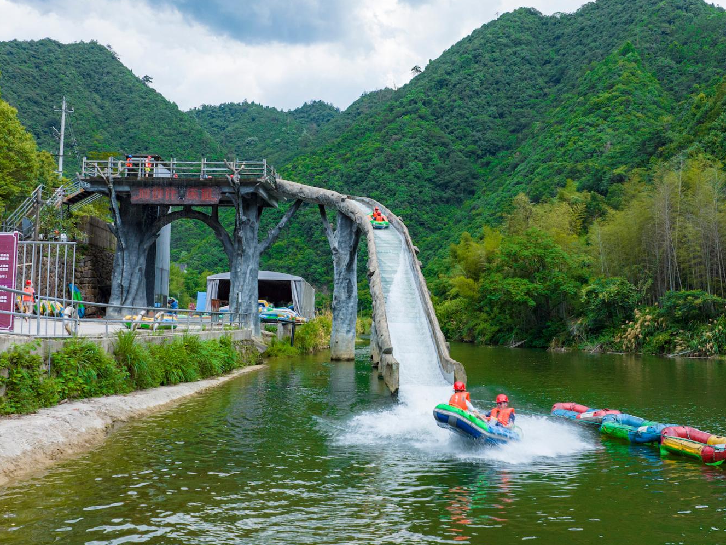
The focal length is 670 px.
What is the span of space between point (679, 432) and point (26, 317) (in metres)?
10.9

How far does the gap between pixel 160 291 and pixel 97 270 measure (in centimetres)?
357

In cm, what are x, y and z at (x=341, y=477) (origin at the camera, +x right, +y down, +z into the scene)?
(-27, 267, 882)

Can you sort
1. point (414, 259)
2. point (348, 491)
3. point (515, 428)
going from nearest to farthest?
point (348, 491) → point (515, 428) → point (414, 259)

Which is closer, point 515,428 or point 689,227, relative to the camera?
point 515,428

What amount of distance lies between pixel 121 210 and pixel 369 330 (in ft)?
120

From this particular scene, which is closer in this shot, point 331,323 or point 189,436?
point 189,436

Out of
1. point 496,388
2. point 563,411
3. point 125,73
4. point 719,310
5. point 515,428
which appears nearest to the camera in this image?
point 515,428

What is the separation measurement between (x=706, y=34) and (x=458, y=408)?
262 ft

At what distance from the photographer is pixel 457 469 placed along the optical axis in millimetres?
9444

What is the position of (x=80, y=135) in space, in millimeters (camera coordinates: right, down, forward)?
(-24253, -11810, 58773)

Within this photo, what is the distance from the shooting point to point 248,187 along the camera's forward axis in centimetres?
2753

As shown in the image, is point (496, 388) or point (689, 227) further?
point (689, 227)

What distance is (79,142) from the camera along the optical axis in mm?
57641

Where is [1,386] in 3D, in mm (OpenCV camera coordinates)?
(-5362, 1698, 10304)

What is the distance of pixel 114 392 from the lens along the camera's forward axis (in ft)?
45.6

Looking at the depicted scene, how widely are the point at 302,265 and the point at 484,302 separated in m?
29.1

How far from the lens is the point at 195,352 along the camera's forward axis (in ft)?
62.6

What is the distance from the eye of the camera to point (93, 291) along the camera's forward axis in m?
31.2

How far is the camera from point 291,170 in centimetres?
7177

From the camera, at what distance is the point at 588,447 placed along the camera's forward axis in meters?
11.0

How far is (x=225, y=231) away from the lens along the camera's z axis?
29.2m

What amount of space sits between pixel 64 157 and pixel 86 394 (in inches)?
1893
